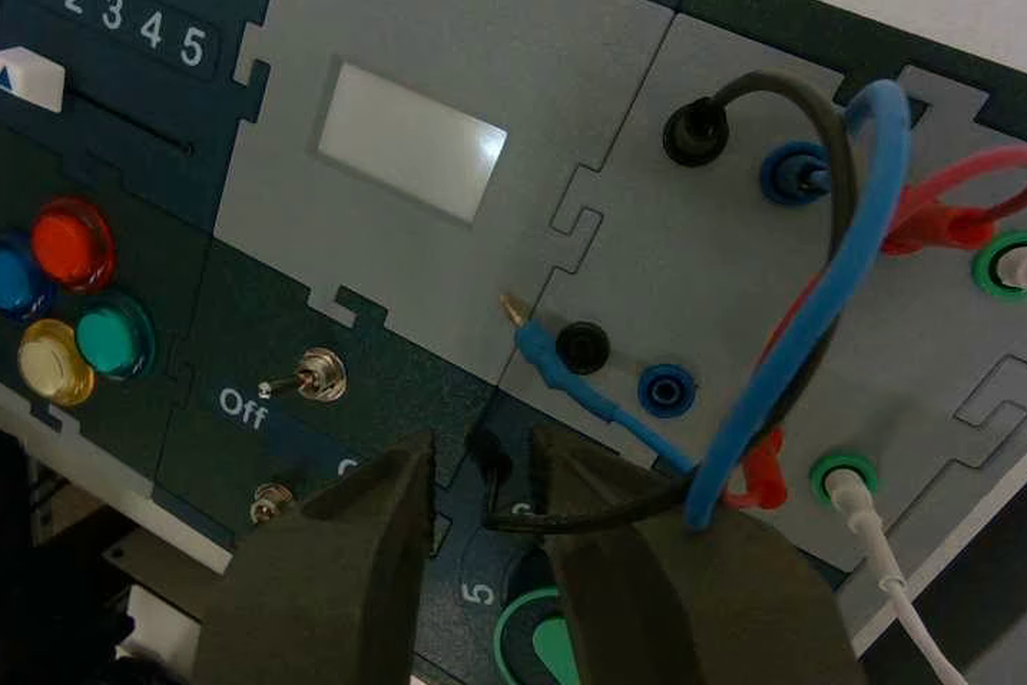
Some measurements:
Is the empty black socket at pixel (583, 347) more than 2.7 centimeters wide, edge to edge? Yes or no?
no
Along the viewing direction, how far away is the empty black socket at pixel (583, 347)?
approximately 15.8 centimeters
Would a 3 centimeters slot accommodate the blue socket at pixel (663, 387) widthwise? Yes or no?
yes
